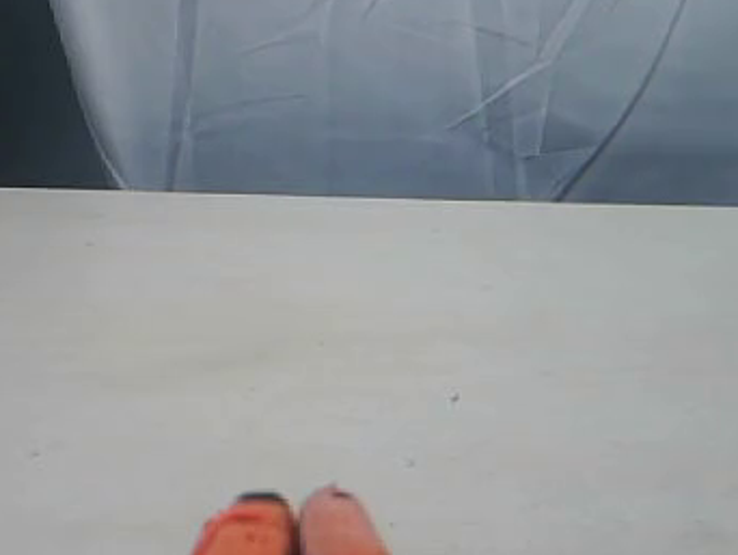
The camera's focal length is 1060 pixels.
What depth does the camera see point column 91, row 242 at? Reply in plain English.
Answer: About 0.624m.
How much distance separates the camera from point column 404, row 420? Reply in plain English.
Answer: Its depth is about 0.481m.
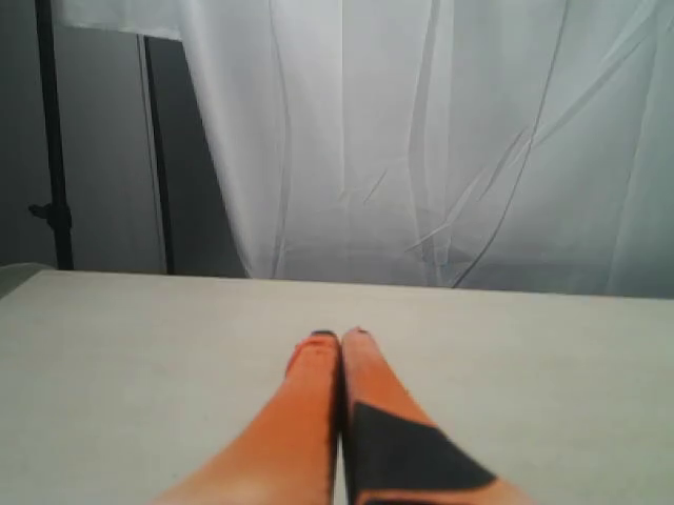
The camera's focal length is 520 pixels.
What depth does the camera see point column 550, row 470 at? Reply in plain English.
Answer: About 0.423m.
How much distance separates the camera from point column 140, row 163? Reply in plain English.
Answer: Its depth is about 1.060m.
